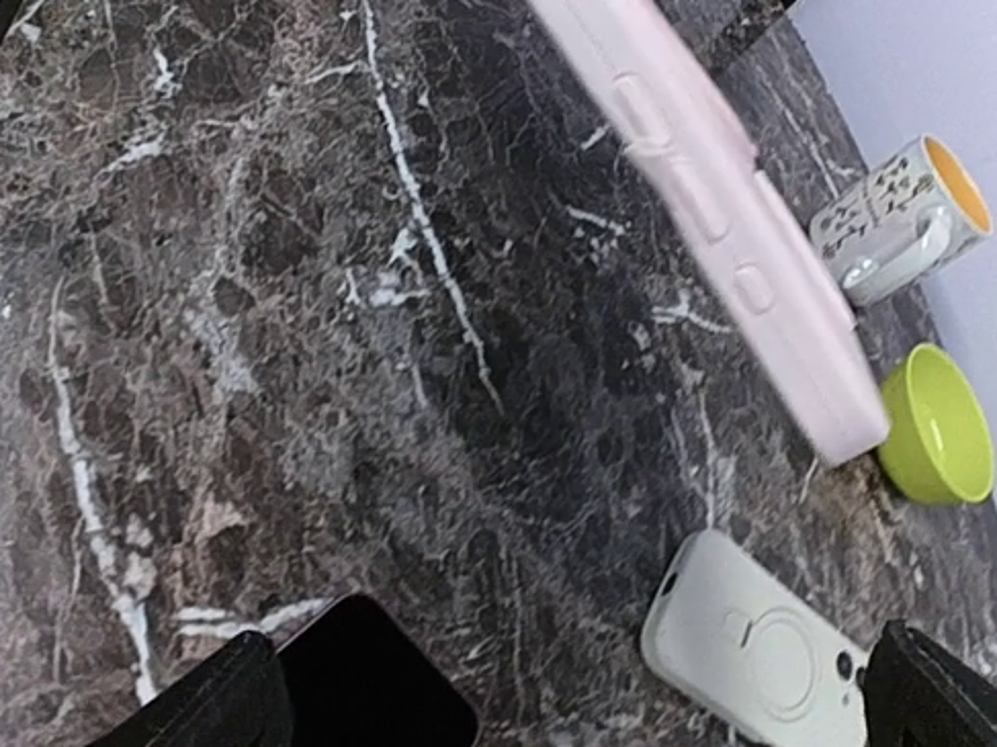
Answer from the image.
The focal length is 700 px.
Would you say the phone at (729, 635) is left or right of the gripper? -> right
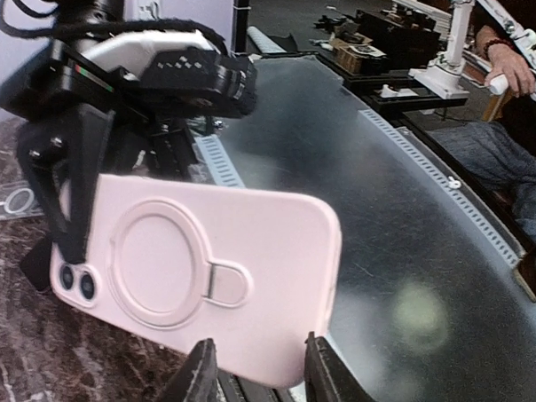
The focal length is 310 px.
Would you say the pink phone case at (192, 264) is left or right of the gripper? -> left
